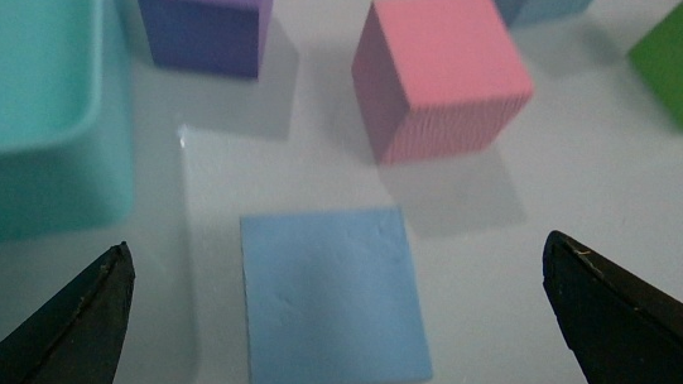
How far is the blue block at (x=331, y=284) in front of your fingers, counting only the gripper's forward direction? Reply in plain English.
The approach depth from the fingertips to the blue block at (x=331, y=284) is about 5 centimeters.
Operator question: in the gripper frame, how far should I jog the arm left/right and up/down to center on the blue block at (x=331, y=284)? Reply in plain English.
The in-plane displacement from the gripper axis to the blue block at (x=331, y=284) amounts to 1 centimeter right and 6 centimeters down.
